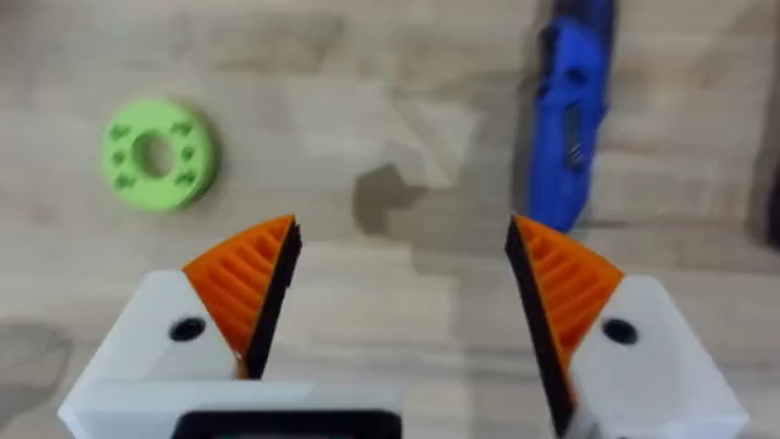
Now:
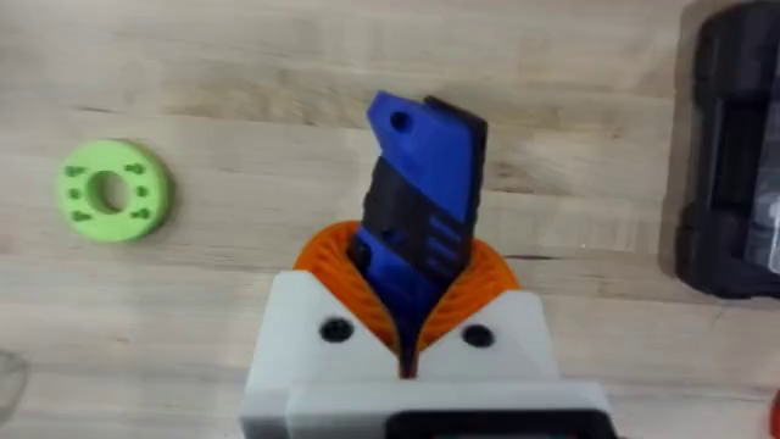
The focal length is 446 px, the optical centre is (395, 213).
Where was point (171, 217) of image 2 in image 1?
[216, 182]
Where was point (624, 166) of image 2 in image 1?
[711, 121]
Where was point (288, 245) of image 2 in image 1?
[342, 211]
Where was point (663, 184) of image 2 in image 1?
[755, 141]
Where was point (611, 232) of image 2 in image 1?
[695, 194]
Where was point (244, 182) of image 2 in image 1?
[295, 143]
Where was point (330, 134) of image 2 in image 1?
[388, 90]
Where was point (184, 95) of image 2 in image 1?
[232, 50]
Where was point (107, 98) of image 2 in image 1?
[151, 54]
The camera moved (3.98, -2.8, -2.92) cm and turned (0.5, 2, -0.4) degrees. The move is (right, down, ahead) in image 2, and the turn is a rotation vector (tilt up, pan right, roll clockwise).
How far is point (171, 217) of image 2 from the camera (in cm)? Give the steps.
Same point in image 1: (216, 182)
Lens distortion: small
Without the rotation = (216, 182) rotated by (-0.5, -2, 0.4) degrees = (198, 184)
Parallax in y = 184 - 217 = -33 px
Pixels from centre = 184 - 213 = -29 px
Depth = (focal length * move down - pixels from centre * move ahead) / parallax = (446 * (-2.8) - (-29) * (-2.92)) / (-33) = (-1248.8 - 84.68) / (-33) = -1333.48 / (-33) = 40.4 cm
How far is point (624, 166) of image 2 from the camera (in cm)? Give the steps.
Same point in image 1: (711, 121)
Lens distortion: small
Without the rotation = (711, 121) rotated by (-0.5, -2, 0.4) degrees = (688, 129)
Parallax in x = 688 - 624 = 64 px
Pixels from centre = 688 - 395 = 293 px
Depth = (focal length * move right - pixels from centre * move ahead) / parallax = (446 * 3.98 - 293 * (-2.92)) / 64 = (1775.08 - (-855.56)) / 64 = 2630.64 / 64 = 41.1 cm
